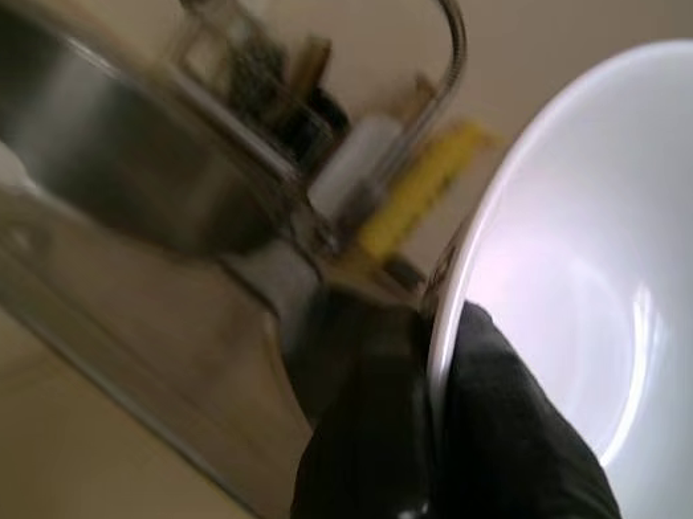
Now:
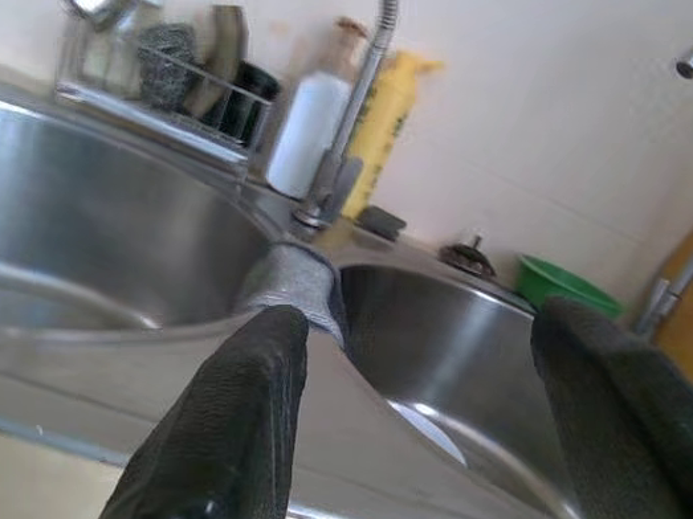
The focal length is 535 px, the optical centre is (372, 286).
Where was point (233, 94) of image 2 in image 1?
[300, 111]
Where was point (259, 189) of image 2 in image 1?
[297, 202]
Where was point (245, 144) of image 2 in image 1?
[298, 158]
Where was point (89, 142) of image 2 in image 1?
[164, 113]
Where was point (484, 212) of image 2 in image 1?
hidden
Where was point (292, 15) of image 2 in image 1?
[378, 64]
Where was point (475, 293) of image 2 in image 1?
hidden
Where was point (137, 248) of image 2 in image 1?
[169, 215]
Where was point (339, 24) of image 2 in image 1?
[416, 80]
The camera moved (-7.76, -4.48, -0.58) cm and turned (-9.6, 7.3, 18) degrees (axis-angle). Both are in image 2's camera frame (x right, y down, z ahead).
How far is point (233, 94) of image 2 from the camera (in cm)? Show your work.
Same point in image 1: (300, 111)
Lens distortion: small
Without the rotation = (300, 111) rotated by (9.6, -7.3, -18) degrees = (151, 45)
Disparity in x = 151 - 233 = -82 px
Pixels from centre = 151 - 372 = -221 px
Depth = (focal length * move right - pixels from centre * move ahead) / disparity = (535 * (-7.76) - (-221) * (-0.58)) / (-82) = (-4151.6 - 128.18) / (-82) = -4279.78 / (-82) = 52.2 cm
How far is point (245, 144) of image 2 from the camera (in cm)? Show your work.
Same point in image 1: (298, 158)
Lens distortion: small
Without the rotation = (298, 158) rotated by (9.6, -7.3, -18) degrees = (168, 98)
Disparity in x = 168 - 245 = -77 px
Pixels from centre = 168 - 372 = -204 px
Depth = (focal length * move right - pixels from centre * move ahead) / disparity = (535 * (-7.76) - (-204) * (-0.58)) / (-77) = (-4151.6 - 118.32) / (-77) = -4269.92 / (-77) = 55.5 cm
